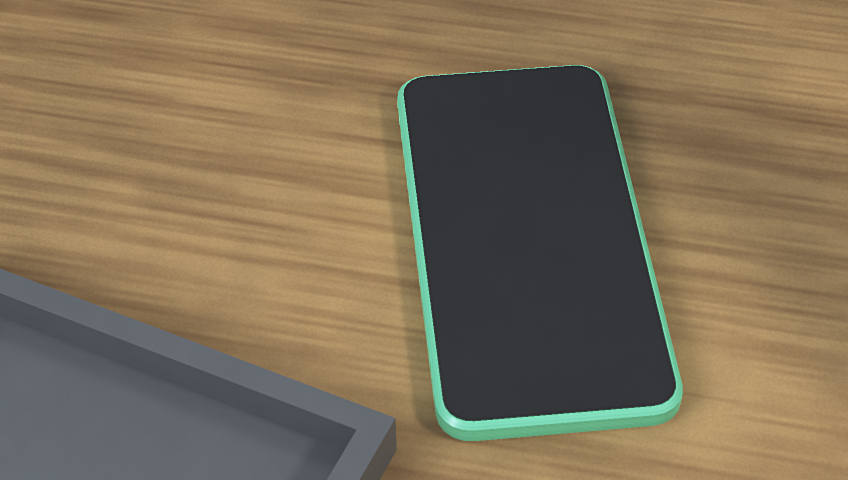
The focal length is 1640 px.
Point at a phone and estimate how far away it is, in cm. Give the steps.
Location: (532, 257)
Edge pixels: (417, 265), (645, 237)
Apparent size = sqrt((645 - 417)^2 + (265 - 237)^2) = 230 px
Actual size ≈ 6.9 cm
Distance from the camera = focal length * actual size / apparent size = 1640 * 6.9 / 230 = 49.2 cm
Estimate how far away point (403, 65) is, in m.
0.552
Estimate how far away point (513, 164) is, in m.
0.509
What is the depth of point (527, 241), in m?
0.487
